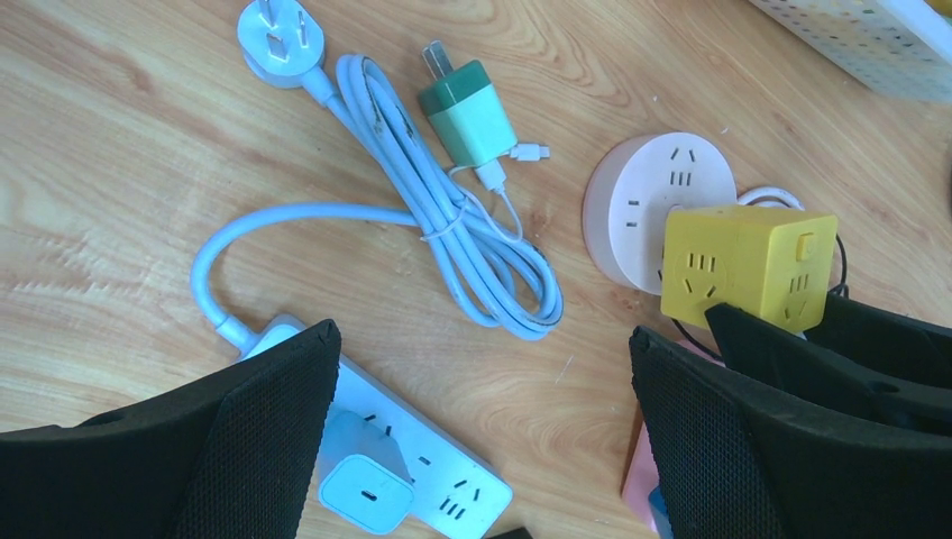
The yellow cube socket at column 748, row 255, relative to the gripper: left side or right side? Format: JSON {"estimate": "right"}
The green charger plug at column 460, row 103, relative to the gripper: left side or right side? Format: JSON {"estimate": "left"}
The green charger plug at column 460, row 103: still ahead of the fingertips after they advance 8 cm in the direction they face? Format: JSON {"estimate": true}
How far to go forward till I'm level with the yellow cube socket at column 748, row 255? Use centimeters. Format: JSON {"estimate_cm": 6.9}
